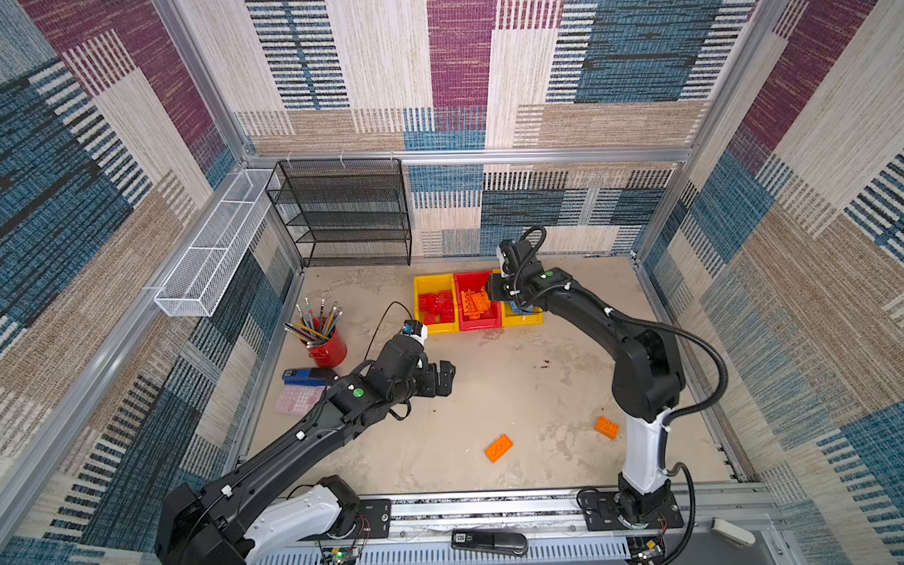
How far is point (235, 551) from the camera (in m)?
0.400
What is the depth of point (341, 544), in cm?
72.7
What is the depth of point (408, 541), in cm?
72.8
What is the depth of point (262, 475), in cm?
43.7
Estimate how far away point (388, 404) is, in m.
0.564
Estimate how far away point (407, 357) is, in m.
0.581
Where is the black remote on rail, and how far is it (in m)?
(487, 541), 0.677 m
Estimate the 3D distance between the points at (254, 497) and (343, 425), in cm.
12.6
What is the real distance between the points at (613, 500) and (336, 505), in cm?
56.6
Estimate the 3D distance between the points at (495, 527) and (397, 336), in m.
0.469
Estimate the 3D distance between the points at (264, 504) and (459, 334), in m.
0.644
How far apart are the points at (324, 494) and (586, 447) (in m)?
0.586
